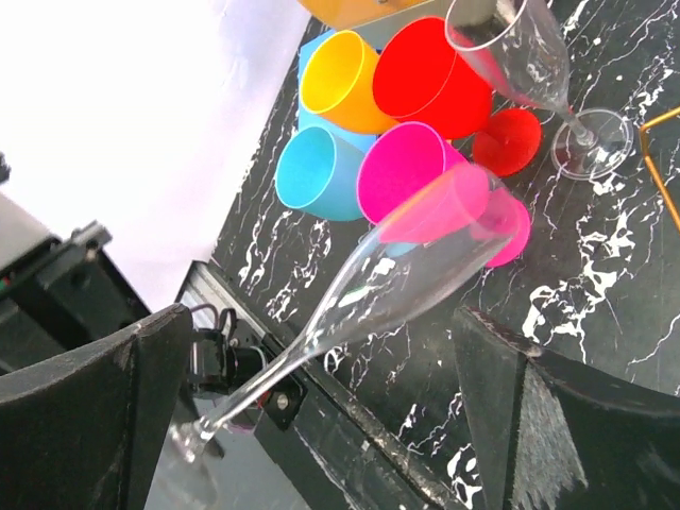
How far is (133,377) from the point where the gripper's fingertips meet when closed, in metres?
0.06

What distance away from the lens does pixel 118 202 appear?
74.6 cm

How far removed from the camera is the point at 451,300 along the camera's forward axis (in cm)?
48.3

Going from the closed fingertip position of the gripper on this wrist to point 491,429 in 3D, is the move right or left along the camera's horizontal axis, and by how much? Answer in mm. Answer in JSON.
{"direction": "right", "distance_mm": 44}

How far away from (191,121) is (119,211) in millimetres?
190

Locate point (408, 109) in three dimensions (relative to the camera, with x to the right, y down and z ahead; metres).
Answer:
(0.061, -0.129, 0.410)

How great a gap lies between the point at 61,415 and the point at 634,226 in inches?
16.61

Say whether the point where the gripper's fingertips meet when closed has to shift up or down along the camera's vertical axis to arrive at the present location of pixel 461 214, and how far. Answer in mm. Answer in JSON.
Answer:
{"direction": "up", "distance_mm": 40}

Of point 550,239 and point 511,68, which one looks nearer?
point 511,68

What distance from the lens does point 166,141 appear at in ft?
2.48

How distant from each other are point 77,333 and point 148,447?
4.85 inches

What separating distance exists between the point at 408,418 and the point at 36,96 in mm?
642

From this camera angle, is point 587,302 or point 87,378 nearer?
point 87,378

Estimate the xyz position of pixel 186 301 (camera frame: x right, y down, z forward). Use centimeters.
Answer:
(-28.9, 8.7, 86.8)

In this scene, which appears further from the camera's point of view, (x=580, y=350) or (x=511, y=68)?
(x=580, y=350)

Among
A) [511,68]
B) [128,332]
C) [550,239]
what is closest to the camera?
[128,332]

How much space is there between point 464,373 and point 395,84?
0.33m

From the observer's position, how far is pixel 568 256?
41.0 centimetres

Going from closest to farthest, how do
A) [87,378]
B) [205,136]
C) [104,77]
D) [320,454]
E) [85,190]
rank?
[87,378] → [320,454] → [104,77] → [85,190] → [205,136]

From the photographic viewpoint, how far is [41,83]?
0.63 metres

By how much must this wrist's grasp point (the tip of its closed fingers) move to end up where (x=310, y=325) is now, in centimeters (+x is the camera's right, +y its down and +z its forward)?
(-0.8, 1.7, 8.4)

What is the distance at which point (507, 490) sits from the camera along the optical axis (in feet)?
0.33

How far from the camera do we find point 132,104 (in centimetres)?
70.4

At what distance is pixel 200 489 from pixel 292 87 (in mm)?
656

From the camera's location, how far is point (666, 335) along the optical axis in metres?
0.35

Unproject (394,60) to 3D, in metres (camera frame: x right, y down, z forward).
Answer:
(0.047, -0.167, 0.396)

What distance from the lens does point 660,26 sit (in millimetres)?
399
